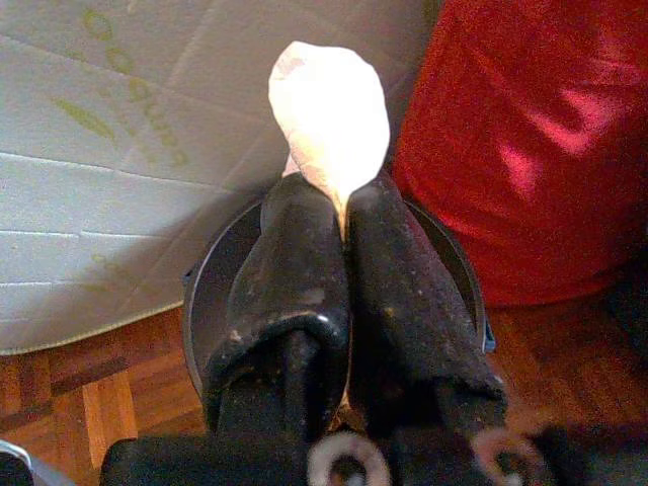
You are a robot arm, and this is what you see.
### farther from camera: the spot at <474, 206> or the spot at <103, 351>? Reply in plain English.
The farther one is the spot at <103, 351>.

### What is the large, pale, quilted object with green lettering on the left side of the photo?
A mattress

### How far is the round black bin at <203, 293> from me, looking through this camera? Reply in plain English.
Roughly 42cm from the viewpoint.

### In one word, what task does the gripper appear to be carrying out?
Disposal

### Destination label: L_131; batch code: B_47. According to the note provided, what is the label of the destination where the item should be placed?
L_131

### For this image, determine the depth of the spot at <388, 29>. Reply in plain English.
35cm or so.

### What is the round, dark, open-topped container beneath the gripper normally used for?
Holding rubbish

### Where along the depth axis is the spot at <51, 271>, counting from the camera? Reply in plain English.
The spot at <51, 271> sits about 47cm away.

